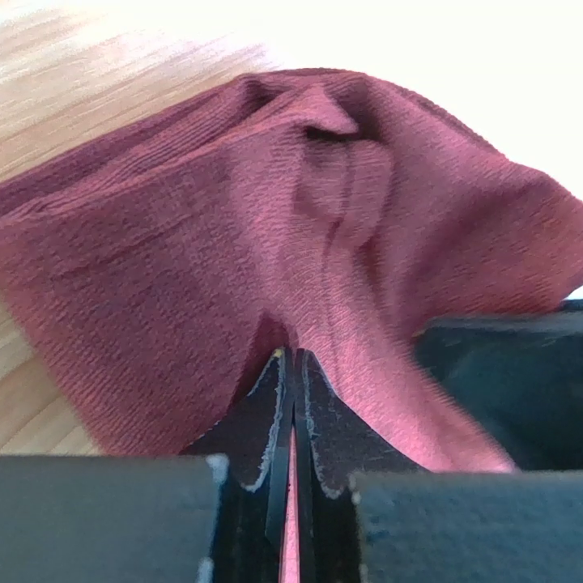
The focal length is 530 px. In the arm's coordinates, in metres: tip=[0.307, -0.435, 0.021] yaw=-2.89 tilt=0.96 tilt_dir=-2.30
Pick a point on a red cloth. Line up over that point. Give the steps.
Red cloth: at (298, 211)
Where the gripper would land: (293, 363)
Offset right in the picture ≈ -0.011 m
Offset up in the picture ≈ 0.047 m
Picture right, in the arm's axes = (cos(yaw), sin(yaw)) = (cos(-2.89), sin(-2.89)) = (-0.969, -0.249)
Picture up, in the arm's axes = (-sin(yaw), cos(yaw)) = (0.249, -0.969)
Move = offset right × picture right + offset up × picture up = -0.011 × (-0.969, -0.249) + 0.047 × (0.249, -0.969) = (0.022, -0.043) m
Target = tip + move = (0.307, -0.435) + (0.022, -0.043) = (0.329, -0.478) m
Length of the move = √(0.022² + (-0.043)²) = 0.048 m
Lined up already (within 0.02 m)? 0.048 ≥ 0.02, so no
